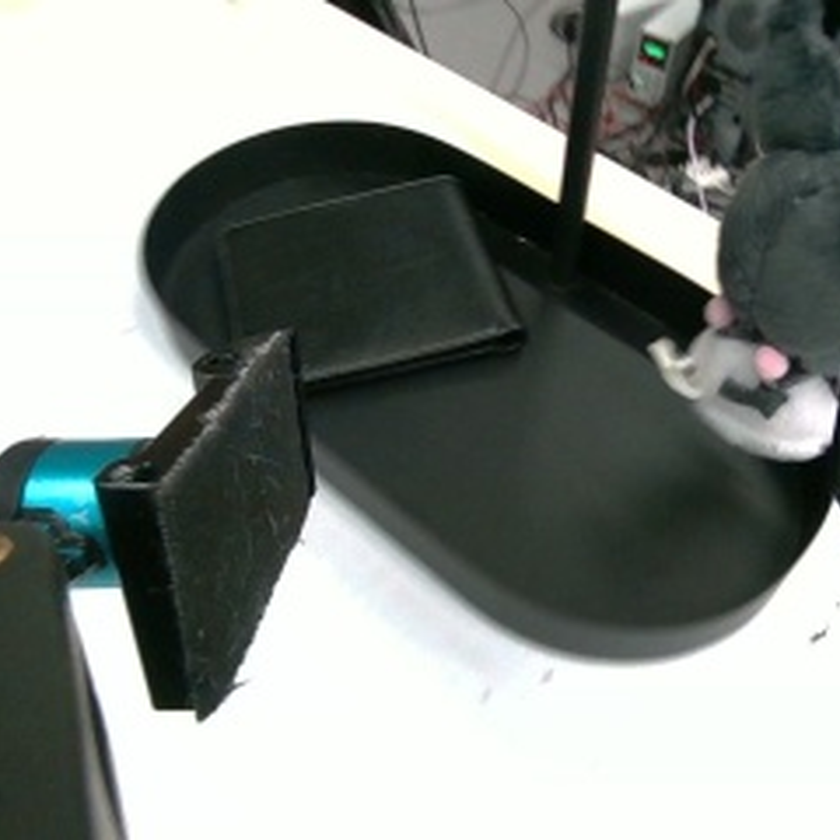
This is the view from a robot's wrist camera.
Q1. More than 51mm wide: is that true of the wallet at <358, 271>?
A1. yes

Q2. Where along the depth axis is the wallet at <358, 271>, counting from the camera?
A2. 12.6in

